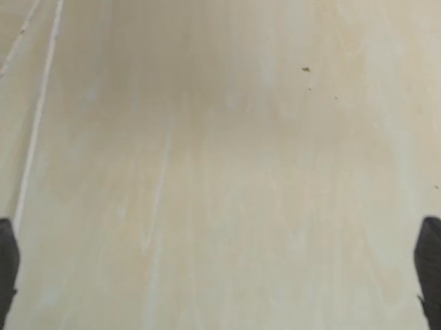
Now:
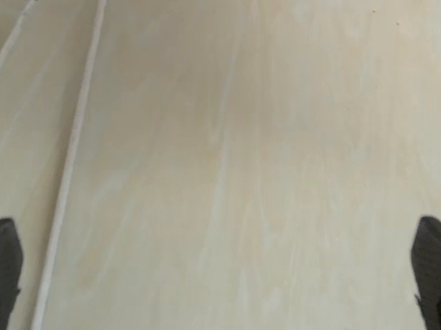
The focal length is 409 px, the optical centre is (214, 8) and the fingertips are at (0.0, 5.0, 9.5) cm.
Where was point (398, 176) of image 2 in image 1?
[344, 262]
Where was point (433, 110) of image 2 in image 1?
[380, 184]
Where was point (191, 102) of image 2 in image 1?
[123, 208]
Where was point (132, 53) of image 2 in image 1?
[65, 166]
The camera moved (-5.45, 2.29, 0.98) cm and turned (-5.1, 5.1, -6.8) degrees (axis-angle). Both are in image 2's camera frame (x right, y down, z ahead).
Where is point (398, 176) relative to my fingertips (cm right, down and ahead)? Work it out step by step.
In image 1: (344, 262)
Lens distortion: small
Without the rotation = (344, 262) rotated by (5.1, -5.1, 6.8) degrees = (273, 220)
Parallax in x = 273 − 398 = -125 px
Pixels from centre = 273 − 214 = 59 px
Depth = (focal length × move right − pixels from centre × move ahead) ÷ parallax = (409 × (-5.45) − 59 × 0.98) ÷ (-125) = (-2229.05 − 57.82) ÷ (-125) = -2286.87 ÷ (-125) = 18.3 cm
Right of the camera ≈ 8.2 cm
Down from the camera ≈ 7.1 cm
From the fingertips = (right, down, depth) − fingertips = (8.2, 7.1, 18.3) − (0.0, 5.0, 9.5) = (8.2, 2.1, 8.8) cm
Is that point where the fingertips would close? no
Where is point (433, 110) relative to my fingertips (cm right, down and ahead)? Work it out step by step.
In image 1: (380, 184)
Lens distortion: small
Without the rotation = (380, 184) rotated by (5.1, -5.1, 6.8) degrees = (316, 153)
Parallax in x = 316 − 433 = -117 px
Pixels from centre = 316 − 214 = 102 px
Depth = (focal length × move right − pixels from centre × move ahead) ÷ parallax = (409 × (-5.45) − 102 × 0.98) ÷ (-117) = (-2229.05 − 99.96) ÷ (-117) = -2329.01 ÷ (-117) = 19.9 cm
Right of the camera ≈ 10.7 cm
Down from the camera ≈ 4.7 cm
From the fingertips = (right, down, depth) − fingertips = (10.7, 4.7, 19.9) − (0.0, 5.0, 9.5) = (10.7, -0.3, 10.4) cm
Is that point where the fingertips would close? no
